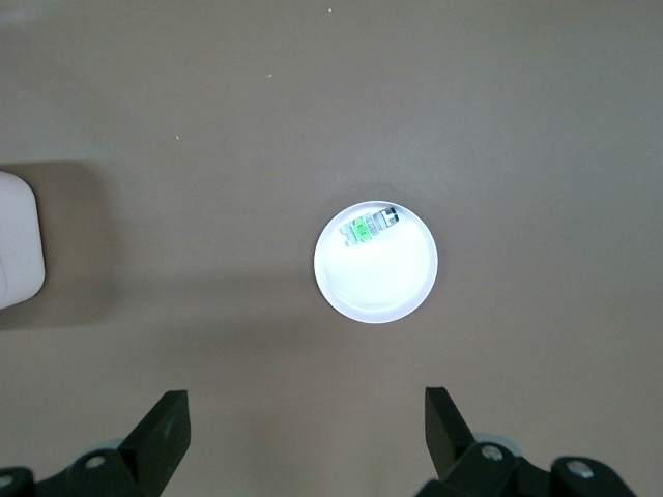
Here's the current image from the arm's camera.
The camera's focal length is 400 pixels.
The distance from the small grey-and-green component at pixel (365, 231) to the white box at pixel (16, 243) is 49.1 cm.
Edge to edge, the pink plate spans 18.5 cm.
